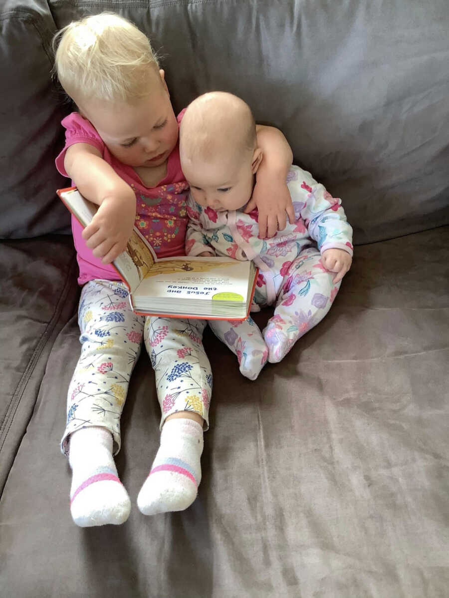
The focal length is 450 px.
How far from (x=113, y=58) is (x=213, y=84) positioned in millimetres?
254

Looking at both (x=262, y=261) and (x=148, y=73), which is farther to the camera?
(x=262, y=261)

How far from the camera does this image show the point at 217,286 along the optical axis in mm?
856

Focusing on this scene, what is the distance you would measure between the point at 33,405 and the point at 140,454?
240mm

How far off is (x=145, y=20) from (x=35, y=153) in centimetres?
37

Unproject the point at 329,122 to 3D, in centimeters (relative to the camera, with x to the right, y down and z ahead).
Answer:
(23, -39, 98)

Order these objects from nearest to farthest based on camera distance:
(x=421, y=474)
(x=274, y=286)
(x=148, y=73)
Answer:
(x=421, y=474)
(x=148, y=73)
(x=274, y=286)

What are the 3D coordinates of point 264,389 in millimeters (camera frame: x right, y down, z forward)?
(75, 168, 835)

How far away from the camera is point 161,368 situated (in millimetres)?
848

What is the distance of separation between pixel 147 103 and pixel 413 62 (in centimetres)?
55

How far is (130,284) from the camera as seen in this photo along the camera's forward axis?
2.72 feet

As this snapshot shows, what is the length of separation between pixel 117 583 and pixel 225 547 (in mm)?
156

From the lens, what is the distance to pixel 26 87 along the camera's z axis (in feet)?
3.07

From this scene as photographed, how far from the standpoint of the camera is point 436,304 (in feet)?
3.06

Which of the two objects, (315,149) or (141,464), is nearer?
(141,464)

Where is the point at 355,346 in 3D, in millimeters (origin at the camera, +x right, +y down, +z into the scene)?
(258, 92, 875)

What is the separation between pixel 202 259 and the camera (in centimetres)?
98

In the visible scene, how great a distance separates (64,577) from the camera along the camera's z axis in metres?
0.63

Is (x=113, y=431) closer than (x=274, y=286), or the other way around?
(x=113, y=431)

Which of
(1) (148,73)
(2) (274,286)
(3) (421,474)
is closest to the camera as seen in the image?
(3) (421,474)

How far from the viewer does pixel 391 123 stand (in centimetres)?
97

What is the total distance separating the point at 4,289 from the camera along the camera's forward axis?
103 cm

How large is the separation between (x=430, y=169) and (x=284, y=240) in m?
0.38
